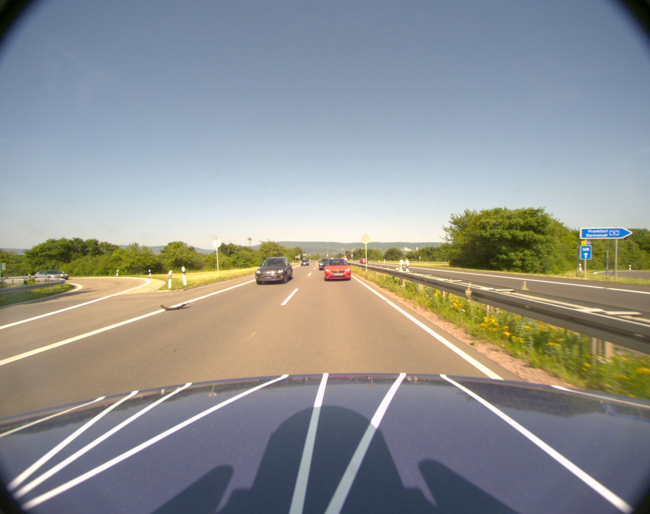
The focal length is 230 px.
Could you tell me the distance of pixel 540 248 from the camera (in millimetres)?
21546

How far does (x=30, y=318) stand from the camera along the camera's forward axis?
26.0ft

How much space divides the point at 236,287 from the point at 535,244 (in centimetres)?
2707

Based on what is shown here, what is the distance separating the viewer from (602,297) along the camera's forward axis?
9115mm

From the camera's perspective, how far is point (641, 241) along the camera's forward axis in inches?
1917

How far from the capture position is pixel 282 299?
366 inches

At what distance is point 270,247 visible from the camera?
72034 mm

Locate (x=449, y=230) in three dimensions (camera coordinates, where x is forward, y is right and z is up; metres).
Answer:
(44.65, 24.17, 5.60)

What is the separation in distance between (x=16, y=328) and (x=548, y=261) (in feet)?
113

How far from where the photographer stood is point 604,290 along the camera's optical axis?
10.6m

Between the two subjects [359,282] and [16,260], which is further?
[16,260]

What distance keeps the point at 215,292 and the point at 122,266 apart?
52.2 m

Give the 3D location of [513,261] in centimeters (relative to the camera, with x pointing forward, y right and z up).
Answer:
(2279, 1868, -20)

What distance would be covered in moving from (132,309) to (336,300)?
758 centimetres

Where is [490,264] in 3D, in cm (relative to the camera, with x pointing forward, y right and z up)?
(2646, 1901, -53)

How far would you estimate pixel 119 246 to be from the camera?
63.6m

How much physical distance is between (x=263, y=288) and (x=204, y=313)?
5.49 metres

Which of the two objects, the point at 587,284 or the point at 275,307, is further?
the point at 587,284

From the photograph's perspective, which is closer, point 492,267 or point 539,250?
point 539,250

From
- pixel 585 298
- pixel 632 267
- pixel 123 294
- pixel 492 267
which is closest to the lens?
pixel 585 298

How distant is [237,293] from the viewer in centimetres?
1119

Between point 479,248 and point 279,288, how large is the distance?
91.3ft

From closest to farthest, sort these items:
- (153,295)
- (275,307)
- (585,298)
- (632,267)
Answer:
(275,307) < (585,298) < (153,295) < (632,267)
